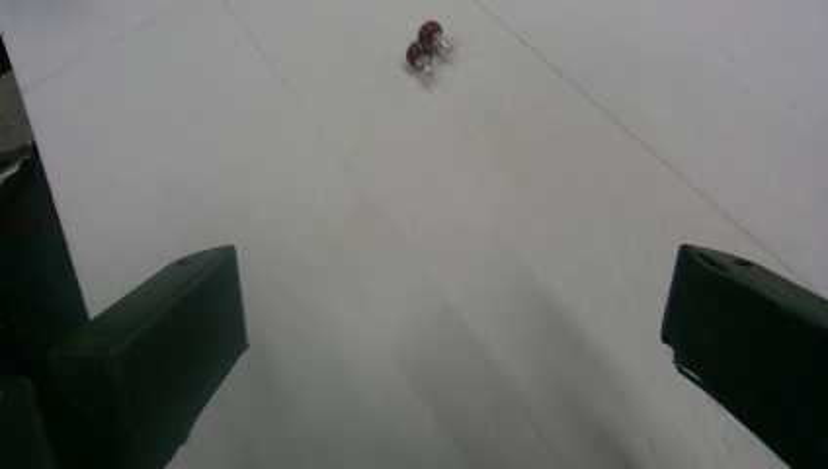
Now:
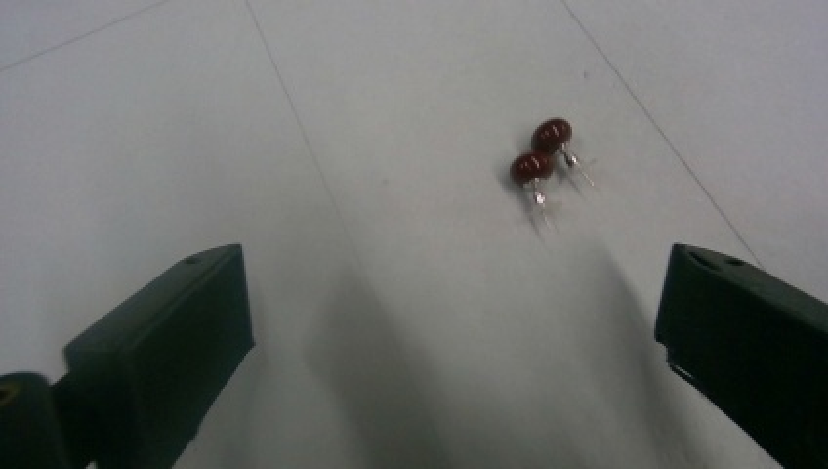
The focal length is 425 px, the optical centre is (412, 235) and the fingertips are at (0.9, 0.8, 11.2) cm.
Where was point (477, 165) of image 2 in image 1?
[386, 64]
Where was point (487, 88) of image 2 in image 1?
[387, 18]
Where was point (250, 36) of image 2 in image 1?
[230, 21]
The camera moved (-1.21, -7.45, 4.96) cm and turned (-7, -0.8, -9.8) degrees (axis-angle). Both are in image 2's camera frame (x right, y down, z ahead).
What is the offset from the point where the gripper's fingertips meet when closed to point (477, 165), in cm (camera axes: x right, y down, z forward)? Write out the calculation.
Match in image 1: (386, 64)
Lens distortion: small
With the camera's turn undone = (386, 64) rotated by (7, 0.8, 9.8) degrees = (426, -1)
Parallax in y = -1 - 165 = -166 px
Pixels from centre = -1 - 235 = -236 px
Depth = (focal length · move down - pixels from centre · move ahead) / parallax = (425 · (-7.45) - (-236) · 4.96) / (-166) = (-3166.25 - (-1170.56)) / (-166) = -1995.69 / (-166) = 12.0 cm
Right of the camera = (x - centre x) · depth / focal length = (477 - 412) · 12.0 / 425 = 1.8 cm
Down from the camera = (y - centre y) · depth / focal length = (165 - 235) · 12.0 / 425 = -2.0 cm
Offset = (right, down, depth) - fingertips = (1.8, -2.0, 12.0) - (0.9, 0.8, 11.2) = (0.9, -2.8, 0.8) cm
Between the fingers? no
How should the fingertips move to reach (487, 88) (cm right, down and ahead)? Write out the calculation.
Match in image 1: (387, 18)
Lens distortion: small
With the camera's turn undone = (387, 18) rotated by (7, 0.8, 9.8) degrees = (436, -53)
Parallax in y = -53 - 88 = -141 px
Pixels from centre = -53 - 235 = -288 px
Depth = (focal length · move down - pixels from centre · move ahead) / parallax = (425 · (-7.45) - (-288) · 4.96) / (-141) = (-3166.25 - (-1428.48)) / (-141) = -1737.77 / (-141) = 12.3 cm
Right of the camera = (x - centre x) · depth / focal length = (487 - 412) · 12.3 / 425 = 2.2 cm
Down from the camera = (y - centre y) · depth / focal length = (88 - 235) · 12.3 / 425 = -4.3 cm
Offset = (right, down, depth) - fingertips = (2.2, -4.3, 12.3) - (0.9, 0.8, 11.2) = (1.3, -5.1, 1.1) cm
Between the fingers? no
